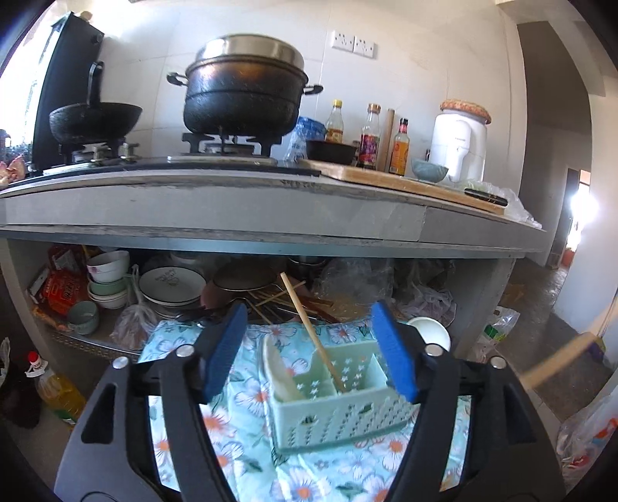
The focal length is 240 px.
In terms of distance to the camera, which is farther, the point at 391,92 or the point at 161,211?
the point at 391,92

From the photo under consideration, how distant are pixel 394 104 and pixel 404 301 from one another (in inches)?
29.11

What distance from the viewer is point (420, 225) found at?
33.0 centimetres

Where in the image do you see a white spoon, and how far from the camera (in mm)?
(282, 371), 211 mm

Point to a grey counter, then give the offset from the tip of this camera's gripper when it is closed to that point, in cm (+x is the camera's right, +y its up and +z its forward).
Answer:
(270, 208), offset (-4.7, 7.9, 14.5)

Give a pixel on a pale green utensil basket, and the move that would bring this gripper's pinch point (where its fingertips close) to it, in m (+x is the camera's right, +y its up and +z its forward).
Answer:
(340, 406), offset (0.027, -0.109, 0.047)

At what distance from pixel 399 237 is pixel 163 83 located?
0.911 meters

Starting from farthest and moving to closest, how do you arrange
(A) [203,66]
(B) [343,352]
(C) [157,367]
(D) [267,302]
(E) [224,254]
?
(E) [224,254]
(D) [267,302]
(A) [203,66]
(B) [343,352]
(C) [157,367]

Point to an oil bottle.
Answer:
(58, 390)

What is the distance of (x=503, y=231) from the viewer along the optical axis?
0.390 meters

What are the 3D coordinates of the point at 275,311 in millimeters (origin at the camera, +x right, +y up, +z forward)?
(-81, -153, 540)

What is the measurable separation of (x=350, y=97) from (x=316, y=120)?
16.6cm

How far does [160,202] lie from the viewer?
0.792 feet

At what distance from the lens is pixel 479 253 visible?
423mm

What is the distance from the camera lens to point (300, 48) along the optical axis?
0.638m

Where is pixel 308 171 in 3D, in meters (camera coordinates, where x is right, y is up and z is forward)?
(-0.003, 0.107, 0.331)

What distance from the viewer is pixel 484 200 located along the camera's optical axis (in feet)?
1.515

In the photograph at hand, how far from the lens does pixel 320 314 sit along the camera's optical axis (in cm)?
52.4

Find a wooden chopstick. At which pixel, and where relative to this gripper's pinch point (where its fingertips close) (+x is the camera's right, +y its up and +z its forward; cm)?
(309, 328), offset (-0.1, -4.7, 9.4)

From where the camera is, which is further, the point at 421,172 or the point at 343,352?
the point at 421,172

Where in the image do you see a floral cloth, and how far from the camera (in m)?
(232,433), 0.218 m

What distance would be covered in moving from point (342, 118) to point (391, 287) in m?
0.568

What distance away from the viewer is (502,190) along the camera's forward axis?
617 millimetres
